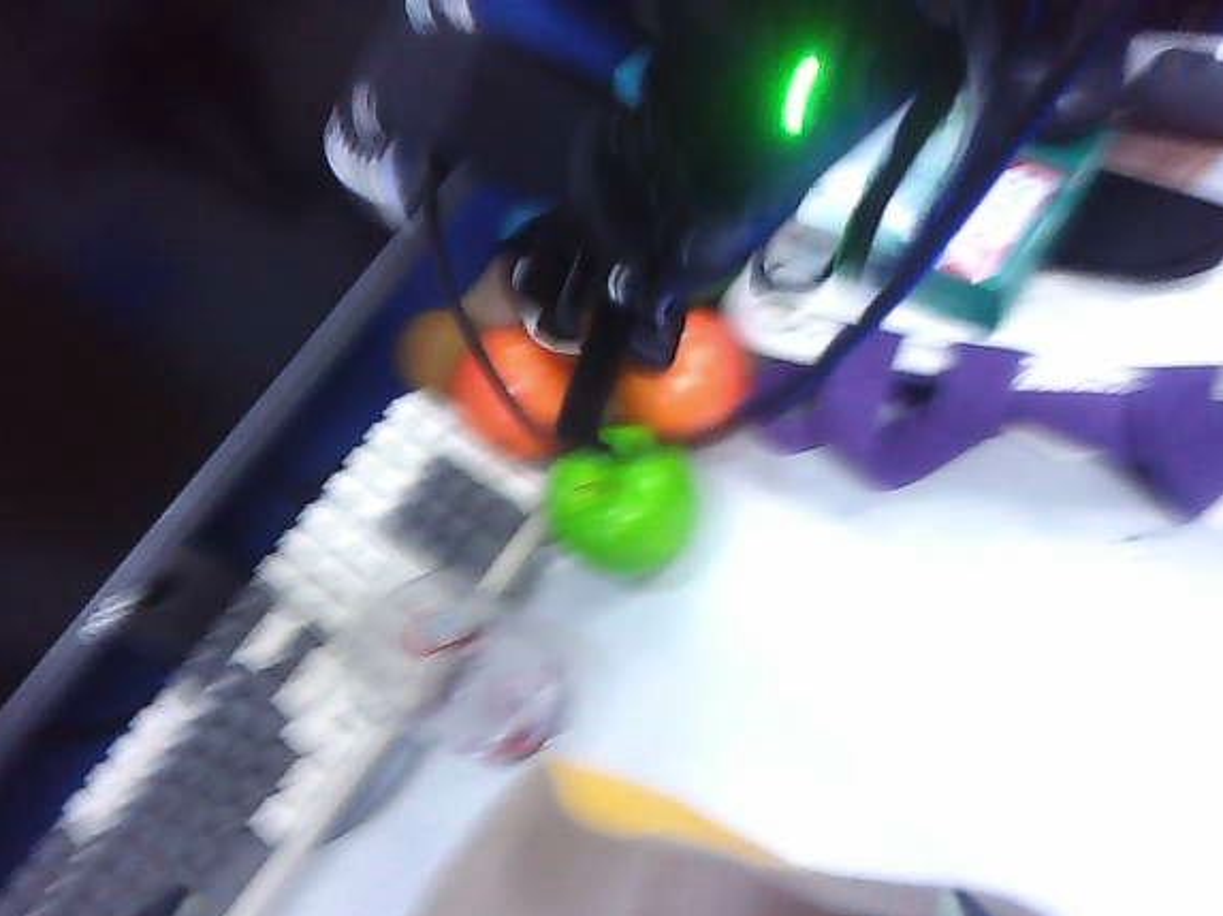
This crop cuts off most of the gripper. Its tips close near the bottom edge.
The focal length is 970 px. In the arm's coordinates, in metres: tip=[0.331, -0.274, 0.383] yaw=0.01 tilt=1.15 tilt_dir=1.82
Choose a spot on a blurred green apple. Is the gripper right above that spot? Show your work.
Blurred green apple: at (626, 502)
Going straight down, the gripper lands: below the image
Offset right in the image ≈ -0.148 m
Offset up in the image ≈ 0.253 m
Image right, in the arm's axes = (cos(yaw), sin(yaw)) = (cos(0.01), sin(0.01)) = (1.000, 0.010)
Image up, in the arm's axes = (-sin(yaw), cos(yaw)) = (-0.010, 1.000)
Move = offset right · image right + offset up · image up = -0.148 · (1.000, 0.010) + 0.253 · (-0.010, 1.000) = (-0.151, 0.252) m
Goal = tip + move = (0.331, -0.274) + (-0.151, 0.252) = (0.180, -0.022) m
Length of the move = √((-0.151)² + 0.252²) = 0.294 m
Lined up (within 0.02 m)? 0.294 ≥ 0.02, so no
